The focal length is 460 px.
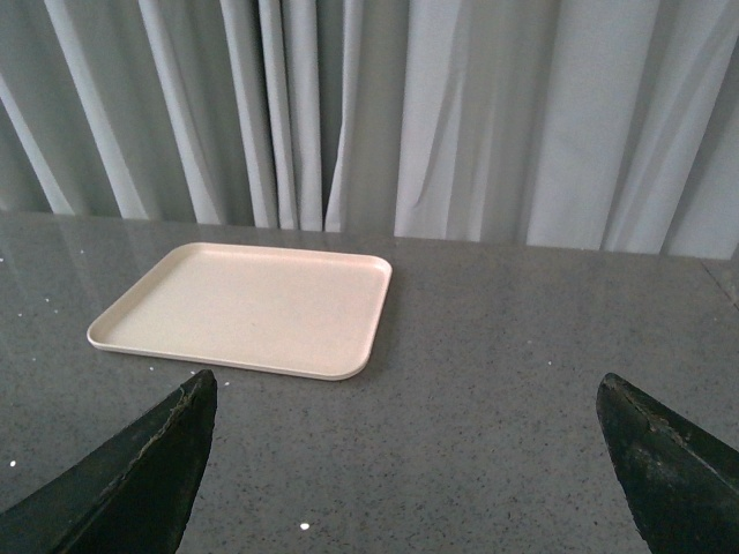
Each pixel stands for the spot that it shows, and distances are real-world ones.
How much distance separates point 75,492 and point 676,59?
62.1cm

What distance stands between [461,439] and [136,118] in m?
0.644

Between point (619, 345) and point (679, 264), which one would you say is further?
point (679, 264)

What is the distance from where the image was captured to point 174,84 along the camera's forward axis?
2.008ft

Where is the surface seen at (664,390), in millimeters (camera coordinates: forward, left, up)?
(420, -271, -100)

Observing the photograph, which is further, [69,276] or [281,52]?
[69,276]

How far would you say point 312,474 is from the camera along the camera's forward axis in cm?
35.2

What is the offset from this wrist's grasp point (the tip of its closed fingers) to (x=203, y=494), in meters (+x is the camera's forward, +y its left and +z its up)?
(0.239, 0.131, -0.136)

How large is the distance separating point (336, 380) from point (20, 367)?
0.322m

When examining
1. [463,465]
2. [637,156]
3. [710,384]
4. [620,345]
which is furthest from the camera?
[637,156]

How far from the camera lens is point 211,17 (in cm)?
58.3

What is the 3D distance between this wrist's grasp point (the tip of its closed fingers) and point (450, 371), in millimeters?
359

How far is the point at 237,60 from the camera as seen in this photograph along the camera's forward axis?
57.5cm

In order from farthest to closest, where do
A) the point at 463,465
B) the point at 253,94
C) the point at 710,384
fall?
the point at 253,94
the point at 710,384
the point at 463,465

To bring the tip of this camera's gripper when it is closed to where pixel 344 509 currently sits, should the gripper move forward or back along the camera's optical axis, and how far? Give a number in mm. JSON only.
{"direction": "forward", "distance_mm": 227}

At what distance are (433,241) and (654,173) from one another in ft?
0.957

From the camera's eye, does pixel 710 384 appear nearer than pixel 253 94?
Yes

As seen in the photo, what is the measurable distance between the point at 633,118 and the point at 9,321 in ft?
2.494

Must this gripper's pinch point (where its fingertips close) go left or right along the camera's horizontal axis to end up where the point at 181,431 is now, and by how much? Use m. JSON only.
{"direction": "left", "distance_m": 0.042}

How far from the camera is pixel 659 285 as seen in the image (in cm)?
57.3

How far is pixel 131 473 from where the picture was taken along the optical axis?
6.9 cm

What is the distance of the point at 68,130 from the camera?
2.368 feet

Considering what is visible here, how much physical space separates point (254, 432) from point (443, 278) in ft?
1.019

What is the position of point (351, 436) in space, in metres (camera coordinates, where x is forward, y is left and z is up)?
(0.382, 0.015, -0.128)

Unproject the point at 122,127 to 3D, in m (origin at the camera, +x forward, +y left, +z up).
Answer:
(0.676, 0.366, 0.230)

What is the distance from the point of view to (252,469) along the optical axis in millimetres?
358

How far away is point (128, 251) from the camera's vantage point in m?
0.669
